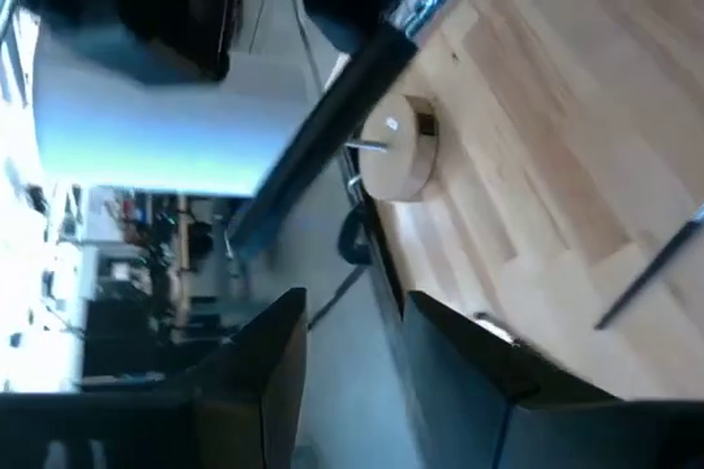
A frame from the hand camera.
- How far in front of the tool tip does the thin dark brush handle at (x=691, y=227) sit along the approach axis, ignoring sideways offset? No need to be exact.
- 16 cm.
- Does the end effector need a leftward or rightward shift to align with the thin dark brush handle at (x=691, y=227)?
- Right.
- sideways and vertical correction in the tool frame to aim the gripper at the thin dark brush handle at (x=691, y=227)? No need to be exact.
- Right by 22 cm, then down by 3 cm.
